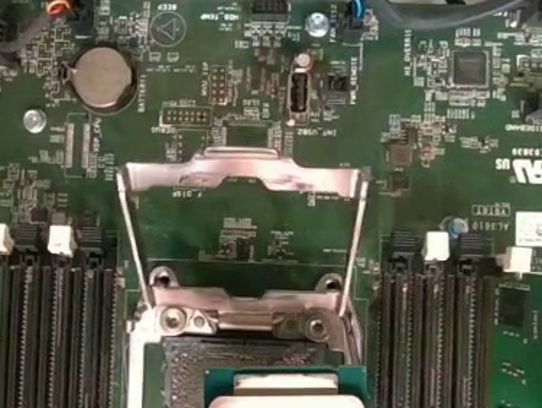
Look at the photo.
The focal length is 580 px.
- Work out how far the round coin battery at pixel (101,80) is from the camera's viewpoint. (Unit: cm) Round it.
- approx. 19 centimeters
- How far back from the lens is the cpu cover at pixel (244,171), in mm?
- approx. 192 millimeters
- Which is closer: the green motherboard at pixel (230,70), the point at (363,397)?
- the point at (363,397)
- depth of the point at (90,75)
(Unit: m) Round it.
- approx. 0.19 meters
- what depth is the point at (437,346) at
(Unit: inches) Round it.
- approx. 7 inches
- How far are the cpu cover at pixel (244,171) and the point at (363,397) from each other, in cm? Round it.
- approx. 8 centimeters
